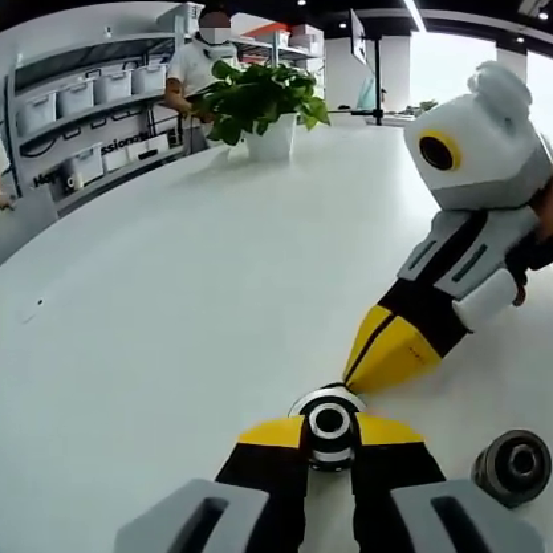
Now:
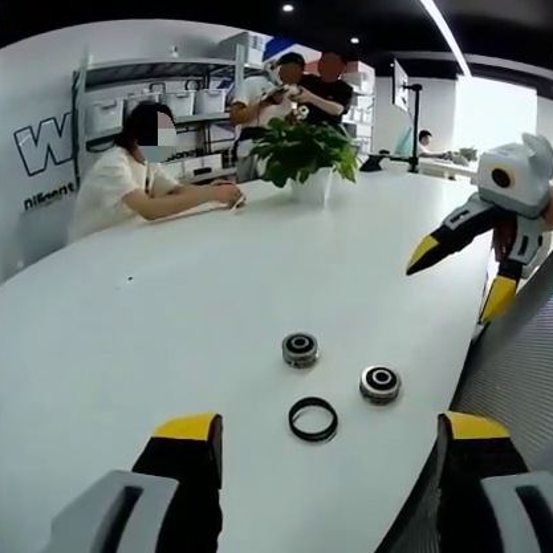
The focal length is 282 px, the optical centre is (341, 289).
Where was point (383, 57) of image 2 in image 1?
[332, 19]
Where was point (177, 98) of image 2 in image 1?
[112, 81]
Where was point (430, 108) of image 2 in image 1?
[384, 65]
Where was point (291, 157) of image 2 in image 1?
[245, 105]
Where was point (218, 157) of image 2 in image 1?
[163, 137]
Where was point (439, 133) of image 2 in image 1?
[394, 90]
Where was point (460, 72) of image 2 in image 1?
[415, 28]
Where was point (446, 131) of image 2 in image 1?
[401, 88]
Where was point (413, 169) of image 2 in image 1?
[377, 122]
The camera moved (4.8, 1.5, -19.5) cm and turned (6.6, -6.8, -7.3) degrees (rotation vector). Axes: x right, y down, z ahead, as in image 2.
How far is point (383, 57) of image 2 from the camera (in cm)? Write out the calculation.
Match in image 1: (332, 19)
Lens distortion: too large to triangulate
Estimated depth ≈ 379.3 cm
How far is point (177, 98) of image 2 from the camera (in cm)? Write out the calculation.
Match in image 1: (112, 81)
Lens distortion: too large to triangulate
Estimated depth ≈ 156.0 cm
